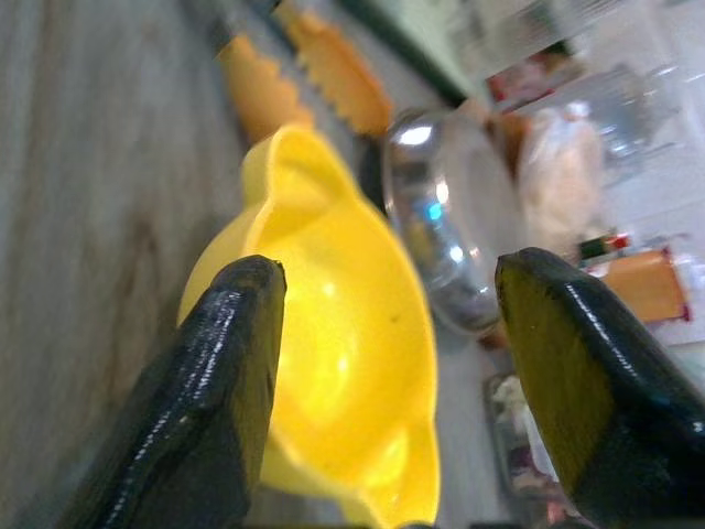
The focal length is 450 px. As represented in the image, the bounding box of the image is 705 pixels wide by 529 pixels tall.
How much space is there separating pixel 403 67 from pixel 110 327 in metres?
0.337

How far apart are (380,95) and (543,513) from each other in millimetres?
295

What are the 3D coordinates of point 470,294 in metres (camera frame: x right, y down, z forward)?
(0.072, 0.022, 0.269)

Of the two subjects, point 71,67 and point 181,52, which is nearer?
point 71,67

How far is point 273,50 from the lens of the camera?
0.723ft

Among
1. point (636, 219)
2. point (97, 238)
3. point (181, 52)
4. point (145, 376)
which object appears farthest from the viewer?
point (636, 219)

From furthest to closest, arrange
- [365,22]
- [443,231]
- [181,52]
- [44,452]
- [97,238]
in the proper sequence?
[365,22]
[443,231]
[181,52]
[97,238]
[44,452]

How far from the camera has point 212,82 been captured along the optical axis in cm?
17.4

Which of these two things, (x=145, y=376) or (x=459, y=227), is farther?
(x=459, y=227)

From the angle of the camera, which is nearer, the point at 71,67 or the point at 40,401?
the point at 40,401

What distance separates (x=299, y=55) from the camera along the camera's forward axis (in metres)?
0.240

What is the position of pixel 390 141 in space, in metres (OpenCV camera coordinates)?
(0.024, -0.072, 0.276)

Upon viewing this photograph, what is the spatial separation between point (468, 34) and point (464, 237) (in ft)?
0.964

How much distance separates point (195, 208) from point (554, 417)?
12.5 centimetres

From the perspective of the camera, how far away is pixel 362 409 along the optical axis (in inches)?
7.39

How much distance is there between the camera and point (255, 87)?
0.182m

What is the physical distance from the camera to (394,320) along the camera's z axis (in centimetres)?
20.4

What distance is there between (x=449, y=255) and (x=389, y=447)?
0.414 ft

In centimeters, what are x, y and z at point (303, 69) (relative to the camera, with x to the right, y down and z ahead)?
(-2.6, -10.2, 24.3)

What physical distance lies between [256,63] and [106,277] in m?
0.108

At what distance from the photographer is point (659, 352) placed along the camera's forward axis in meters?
0.061

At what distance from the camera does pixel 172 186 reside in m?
0.148

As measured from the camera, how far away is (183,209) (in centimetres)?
14.9
